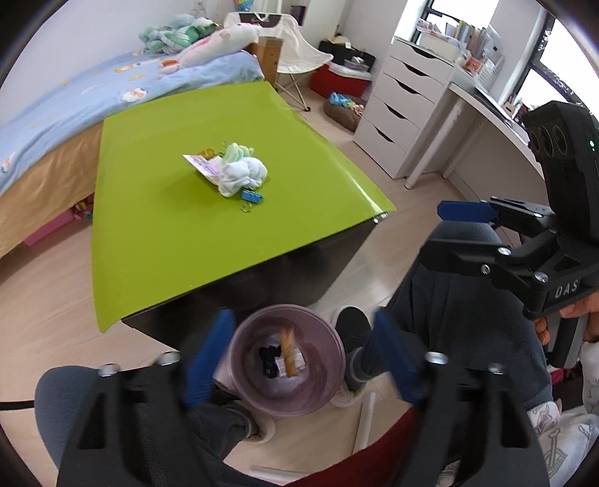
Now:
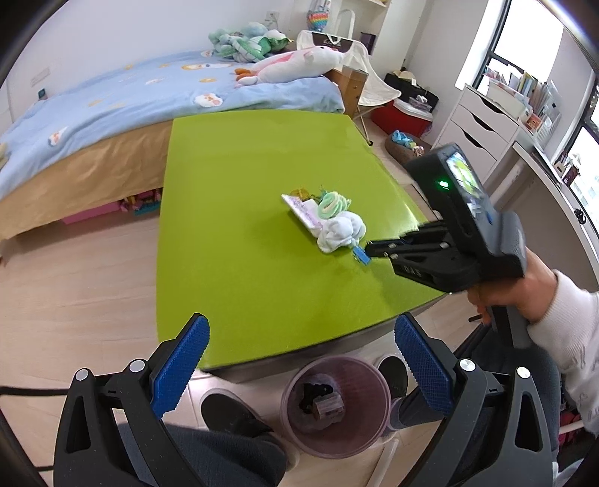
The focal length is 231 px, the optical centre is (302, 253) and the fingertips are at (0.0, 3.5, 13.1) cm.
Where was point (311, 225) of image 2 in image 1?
[209, 174]
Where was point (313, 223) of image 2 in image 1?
[212, 172]
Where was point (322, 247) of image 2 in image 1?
[223, 192]
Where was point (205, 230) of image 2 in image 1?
[124, 204]
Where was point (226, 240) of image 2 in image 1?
[140, 207]
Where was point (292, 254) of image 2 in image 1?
[197, 206]
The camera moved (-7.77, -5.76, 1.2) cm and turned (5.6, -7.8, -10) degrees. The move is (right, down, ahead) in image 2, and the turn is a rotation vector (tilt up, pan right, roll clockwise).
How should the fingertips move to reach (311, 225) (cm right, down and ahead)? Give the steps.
Same point in image 1: (209, 174)
Lens distortion: too large to triangulate
Depth ≈ 28.0 cm
Right of the camera = (x − centre x) × depth / focal length = (311 − 302) × 28.0 / 231 = 1.1 cm
Down from the camera = (y − centre y) × depth / focal length = (225 − 253) × 28.0 / 231 = -3.4 cm
From the fingertips = (right, down, depth) − fingertips = (1.1, -3.4, 28.0) − (0.0, 3.5, 13.1) = (1.1, -6.9, 14.9) cm
Between the fingers? no
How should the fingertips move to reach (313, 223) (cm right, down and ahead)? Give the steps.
Same point in image 1: (212, 172)
Lens distortion: too large to triangulate
Depth ≈ 28.9 cm
Right of the camera = (x − centre x) × depth / focal length = (313 − 302) × 28.9 / 231 = 1.4 cm
Down from the camera = (y − centre y) × depth / focal length = (223 − 253) × 28.9 / 231 = -3.8 cm
From the fingertips = (right, down, depth) − fingertips = (1.4, -3.8, 28.9) − (0.0, 3.5, 13.1) = (1.4, -7.3, 15.8) cm
Between the fingers? no
